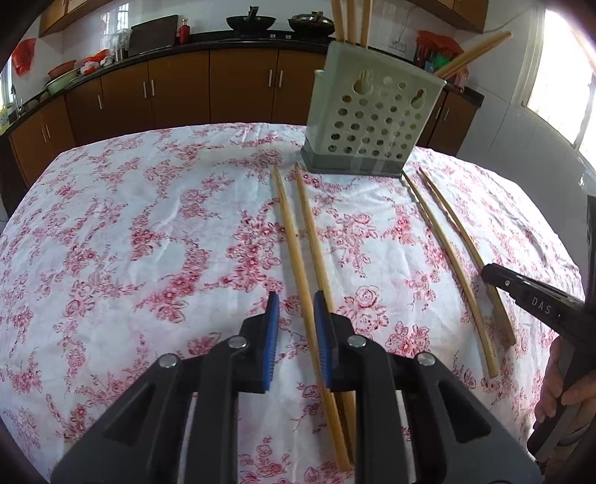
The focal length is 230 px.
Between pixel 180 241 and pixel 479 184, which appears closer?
pixel 180 241

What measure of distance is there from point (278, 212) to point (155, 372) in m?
0.153

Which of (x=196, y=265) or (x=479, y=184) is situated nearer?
(x=196, y=265)

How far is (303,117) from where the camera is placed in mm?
1233

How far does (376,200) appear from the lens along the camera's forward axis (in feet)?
0.730

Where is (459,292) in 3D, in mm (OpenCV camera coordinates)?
(141, 43, 159)

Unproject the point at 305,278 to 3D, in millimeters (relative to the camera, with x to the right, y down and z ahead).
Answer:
(6, 23, 150)

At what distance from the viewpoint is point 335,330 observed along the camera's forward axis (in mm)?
86

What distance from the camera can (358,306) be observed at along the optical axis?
0.143 meters

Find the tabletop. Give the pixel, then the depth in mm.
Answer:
(130, 223), 160 mm

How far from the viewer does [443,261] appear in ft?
0.590

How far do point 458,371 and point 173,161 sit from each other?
1.099 feet

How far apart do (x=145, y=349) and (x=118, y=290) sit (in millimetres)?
49

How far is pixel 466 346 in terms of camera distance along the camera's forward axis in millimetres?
127

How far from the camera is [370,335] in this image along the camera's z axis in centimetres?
13.1

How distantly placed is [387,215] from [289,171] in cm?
10.9

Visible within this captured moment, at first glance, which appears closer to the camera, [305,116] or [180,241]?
[180,241]

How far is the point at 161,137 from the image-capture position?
263 mm
